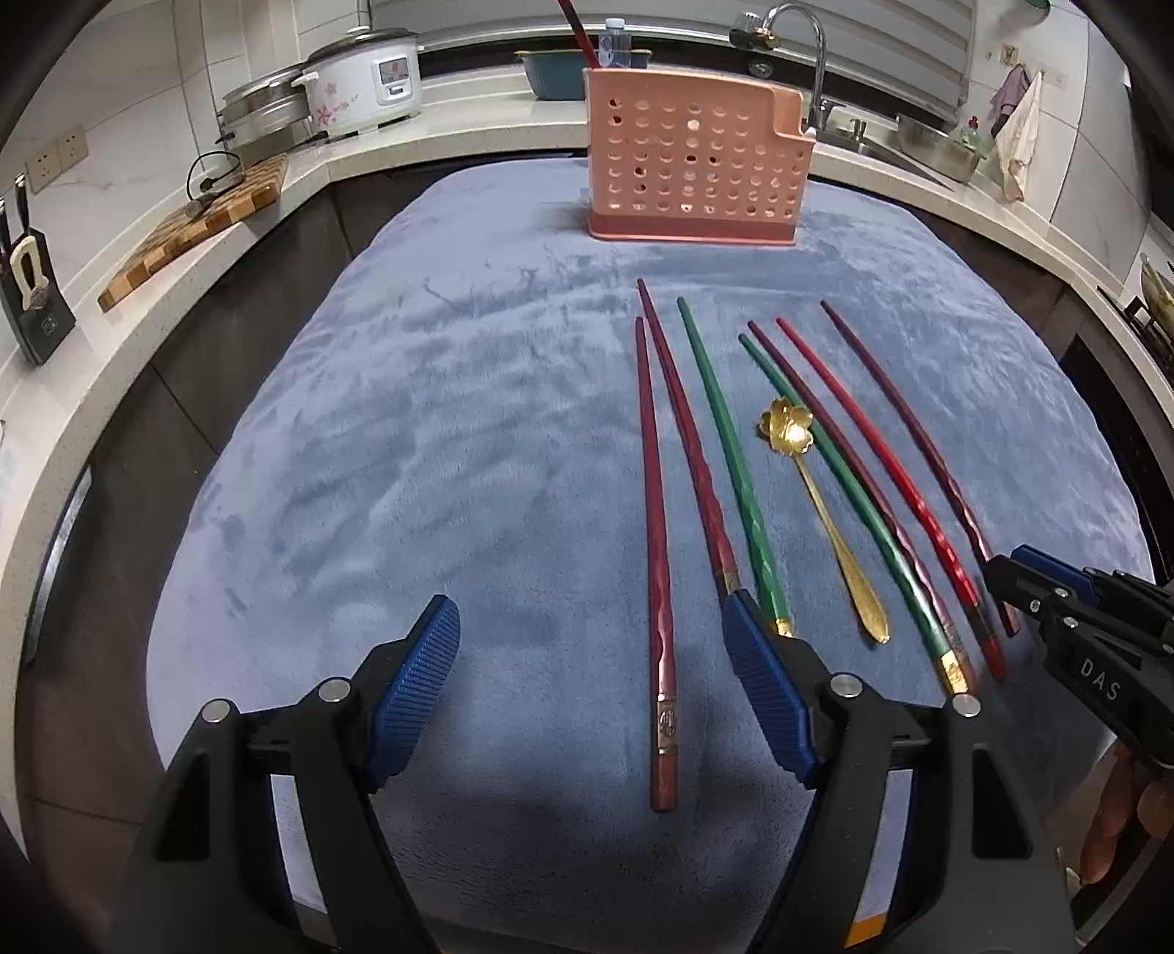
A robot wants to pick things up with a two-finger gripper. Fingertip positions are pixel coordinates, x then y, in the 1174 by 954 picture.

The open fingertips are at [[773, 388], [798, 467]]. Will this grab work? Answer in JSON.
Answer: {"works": false, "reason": "slips"}

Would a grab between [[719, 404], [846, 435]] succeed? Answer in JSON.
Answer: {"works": true}

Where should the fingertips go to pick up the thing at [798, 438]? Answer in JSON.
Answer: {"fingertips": [[736, 419], [832, 433]]}

